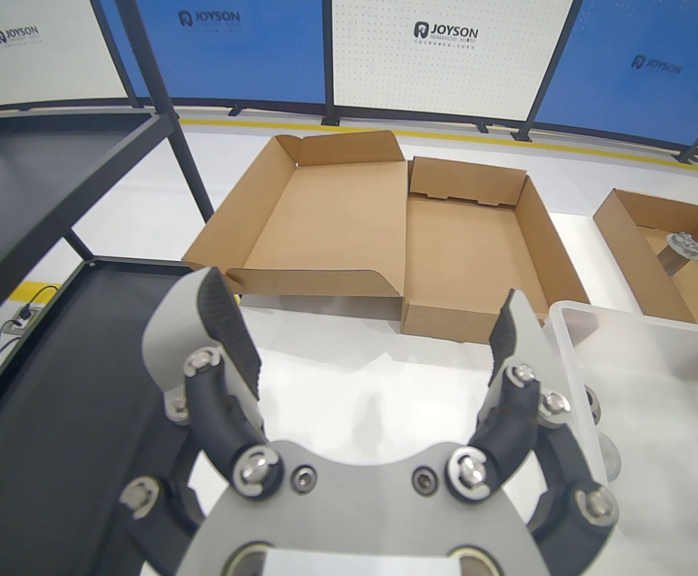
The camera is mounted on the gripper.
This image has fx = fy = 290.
If I'm looking through this camera, how far away is the spot at (666, 321), in m? No need to be exact.
0.3
If I'm looking through this camera, how far away is the spot at (467, 104), in m? No need to be exact.
2.0
If I'm looking through this camera, how far away is the spot at (409, 17), in m? No need to be exact.
1.6
If I'm looking through this camera, how far away is the spot at (561, 128), in m? No need to be exact.
2.0
If I'm looking through this camera, how far away is the spot at (542, 52), in m? No need to be exact.
1.6
